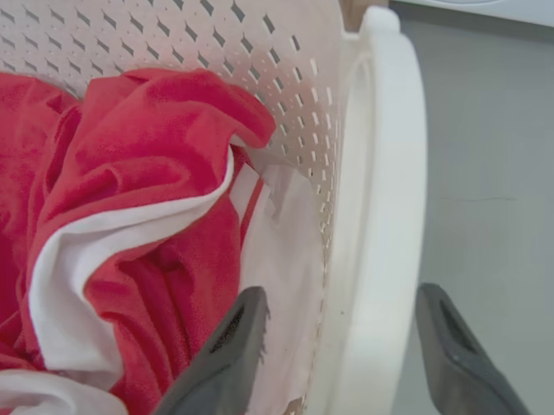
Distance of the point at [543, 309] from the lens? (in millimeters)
192 mm
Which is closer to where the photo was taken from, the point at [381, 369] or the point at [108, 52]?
The point at [381, 369]
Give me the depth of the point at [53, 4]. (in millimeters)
180 mm
